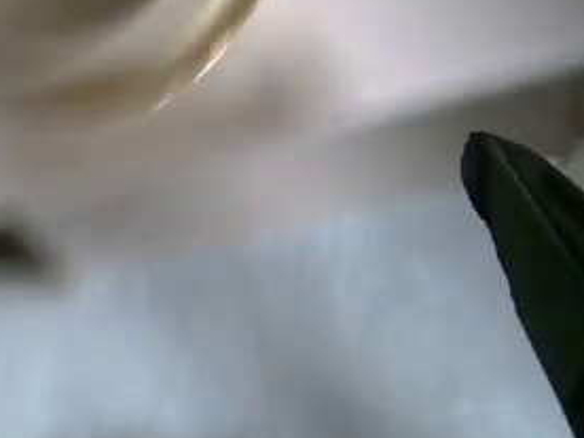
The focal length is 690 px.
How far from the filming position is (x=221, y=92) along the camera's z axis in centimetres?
25.2

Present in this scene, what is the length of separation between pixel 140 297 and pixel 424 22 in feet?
1.631

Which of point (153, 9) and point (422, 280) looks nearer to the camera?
point (153, 9)

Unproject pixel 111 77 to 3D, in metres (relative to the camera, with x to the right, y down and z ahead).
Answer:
(-0.070, -0.055, 0.260)

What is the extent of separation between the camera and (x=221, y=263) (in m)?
0.664

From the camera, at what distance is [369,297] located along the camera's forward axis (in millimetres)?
643

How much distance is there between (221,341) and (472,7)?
479 millimetres

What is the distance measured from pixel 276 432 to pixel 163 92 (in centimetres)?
46.0

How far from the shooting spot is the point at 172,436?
0.663 metres

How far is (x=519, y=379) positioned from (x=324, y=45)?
0.454 meters

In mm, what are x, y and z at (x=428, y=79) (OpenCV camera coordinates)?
(43, -46, 238)

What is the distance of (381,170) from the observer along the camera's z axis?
51.5 centimetres

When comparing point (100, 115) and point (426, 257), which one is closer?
point (100, 115)

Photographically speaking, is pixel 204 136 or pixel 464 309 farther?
pixel 464 309

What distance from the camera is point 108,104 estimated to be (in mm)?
263

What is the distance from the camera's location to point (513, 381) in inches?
24.48

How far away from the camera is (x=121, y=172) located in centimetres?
25.8

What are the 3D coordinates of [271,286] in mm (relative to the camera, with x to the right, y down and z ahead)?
(-21, 62, 656)

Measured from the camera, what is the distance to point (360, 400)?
0.640 m

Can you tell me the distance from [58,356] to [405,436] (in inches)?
13.17

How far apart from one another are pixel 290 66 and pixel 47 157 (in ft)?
0.335
